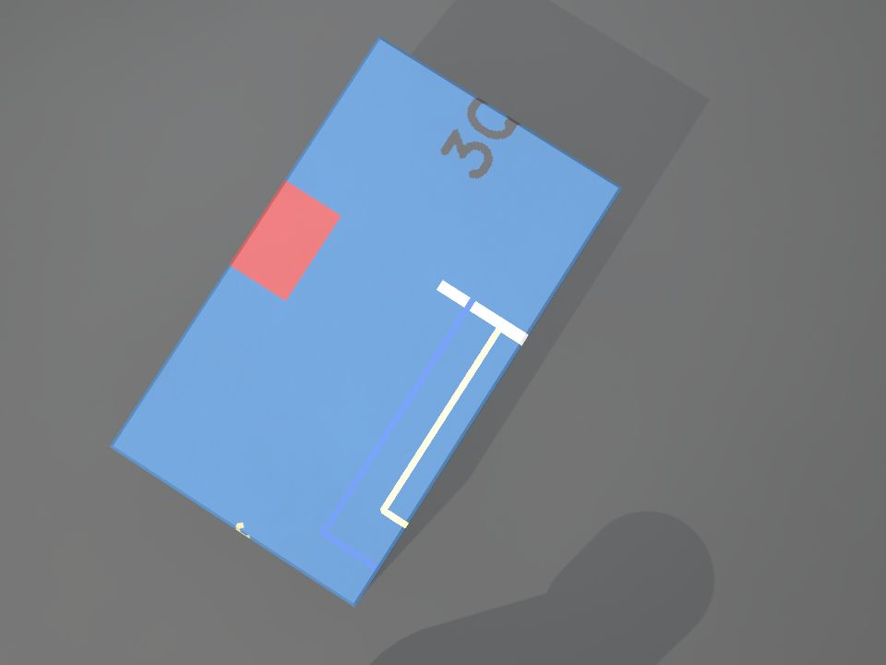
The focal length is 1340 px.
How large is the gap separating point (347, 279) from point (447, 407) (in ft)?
0.130

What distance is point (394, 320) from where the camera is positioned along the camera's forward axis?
326 mm

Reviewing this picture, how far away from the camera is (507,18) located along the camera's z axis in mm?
376

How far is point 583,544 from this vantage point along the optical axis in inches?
14.30

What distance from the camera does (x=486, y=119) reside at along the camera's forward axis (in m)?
0.330

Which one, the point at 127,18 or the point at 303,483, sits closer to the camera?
the point at 303,483

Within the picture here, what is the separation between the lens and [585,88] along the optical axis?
37.4 cm

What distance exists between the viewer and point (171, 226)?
1.221 ft

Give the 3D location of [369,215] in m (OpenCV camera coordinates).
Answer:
(-0.018, -0.029, 0.328)

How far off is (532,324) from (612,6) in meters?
0.106

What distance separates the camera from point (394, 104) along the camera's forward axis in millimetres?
331

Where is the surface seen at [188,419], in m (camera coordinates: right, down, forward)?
(-0.062, 0.021, 0.325)

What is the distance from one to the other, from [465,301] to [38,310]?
12.6 cm

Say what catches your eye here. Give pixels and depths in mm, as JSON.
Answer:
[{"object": "box", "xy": [366, 320], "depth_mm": 326}]

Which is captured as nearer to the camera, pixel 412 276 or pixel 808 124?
pixel 412 276

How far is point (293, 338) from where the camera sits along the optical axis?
326 millimetres

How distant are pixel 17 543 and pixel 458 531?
0.120m
